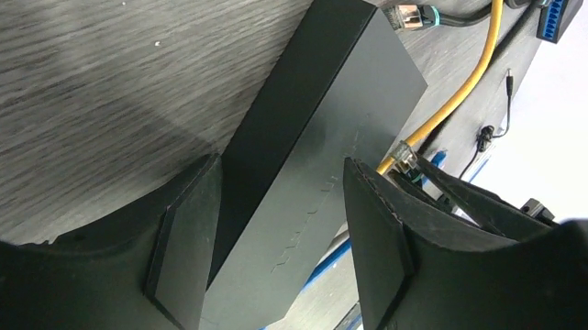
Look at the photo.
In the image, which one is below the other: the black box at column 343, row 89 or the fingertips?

The fingertips appear below the black box at column 343, row 89 in the image.

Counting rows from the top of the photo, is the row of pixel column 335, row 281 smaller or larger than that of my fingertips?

The row number is larger for pixel column 335, row 281.

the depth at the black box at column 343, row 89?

From the viewpoint of this photo, the black box at column 343, row 89 is 153 mm away.

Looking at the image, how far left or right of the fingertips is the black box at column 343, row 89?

The lateral move that lines the hand up with the black box at column 343, row 89 is 25 mm to the right.

